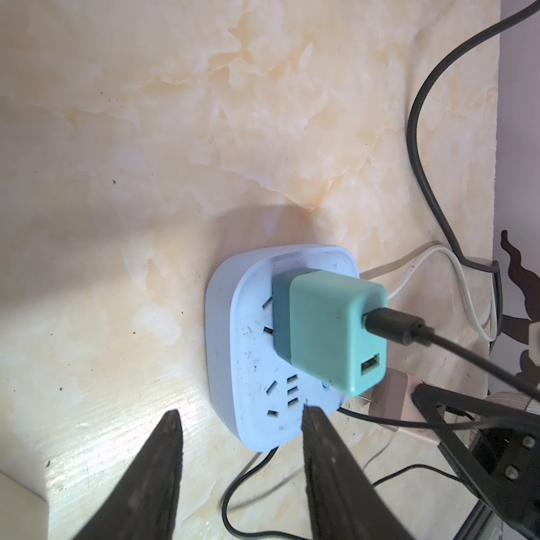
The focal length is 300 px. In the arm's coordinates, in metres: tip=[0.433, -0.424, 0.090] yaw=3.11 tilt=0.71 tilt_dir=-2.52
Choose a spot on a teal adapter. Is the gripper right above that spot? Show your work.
Teal adapter: at (331, 328)
Spot straight below the gripper: (159, 359)
Gap right in the image: about 0.045 m
Gap up in the image: about 0.024 m
Image right, in the arm's axes = (cos(yaw), sin(yaw)) = (cos(3.11), sin(3.11)) = (-1.000, 0.032)
Image up, in the arm's axes = (-sin(yaw), cos(yaw)) = (-0.032, -1.000)
Move = gap right * image right + gap up * image up = 0.045 * (-1.000, 0.032) + 0.024 * (-0.032, -1.000) = (-0.046, -0.023) m
New position = tip + move = (0.433, -0.424) + (-0.046, -0.023) = (0.387, -0.447) m
Length of the move = sqrt((-0.046)^2 + (-0.023)^2) = 0.051 m
Lined up (within 0.02 m)? 0.051 >= 0.02, so no
